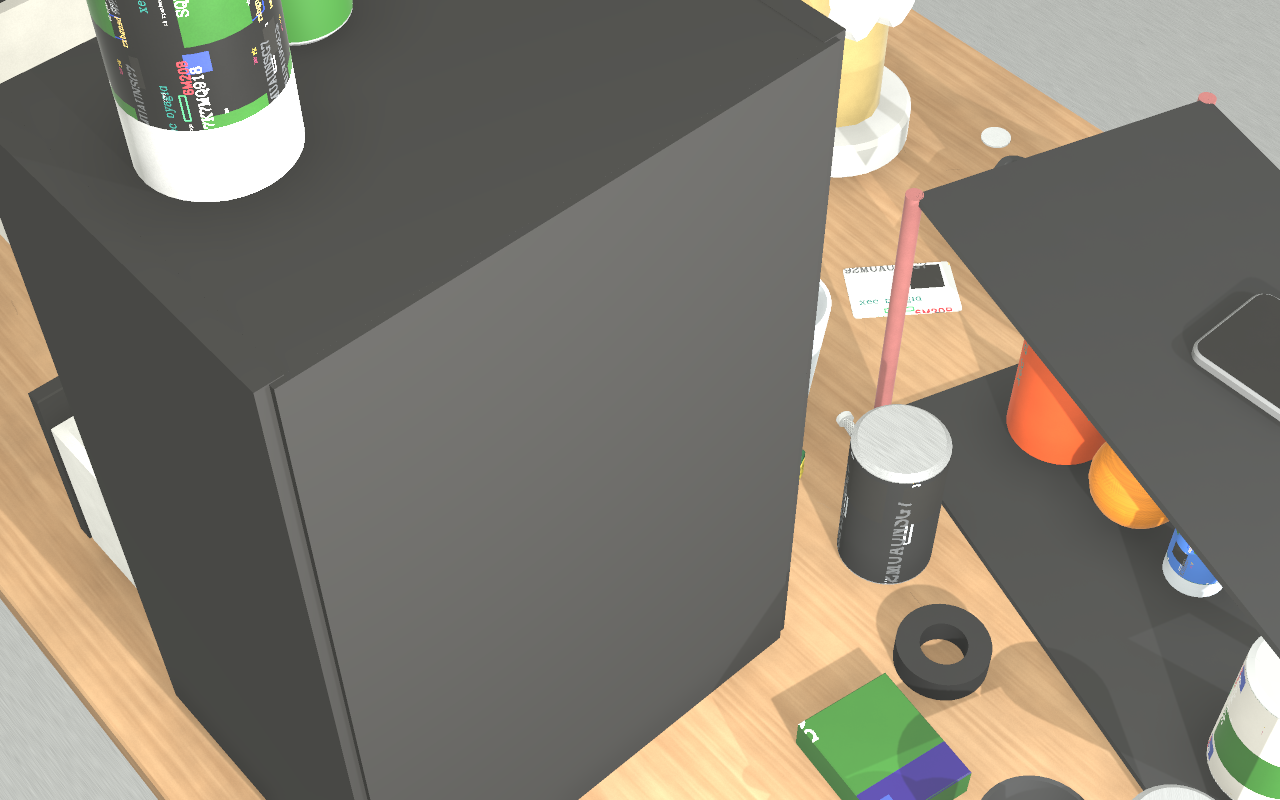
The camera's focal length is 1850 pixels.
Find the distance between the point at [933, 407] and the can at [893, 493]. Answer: about 194 millimetres
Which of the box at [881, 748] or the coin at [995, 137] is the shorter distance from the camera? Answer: the box
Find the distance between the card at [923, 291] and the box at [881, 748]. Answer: about 427 millimetres
